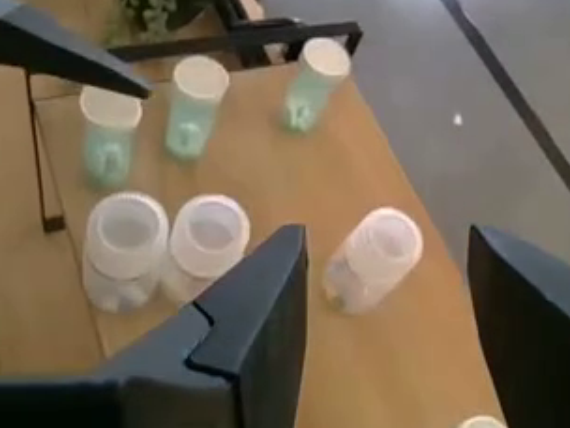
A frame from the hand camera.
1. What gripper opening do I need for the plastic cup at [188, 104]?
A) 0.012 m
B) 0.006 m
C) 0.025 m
C)
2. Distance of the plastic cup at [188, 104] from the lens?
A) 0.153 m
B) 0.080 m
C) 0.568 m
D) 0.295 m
D)
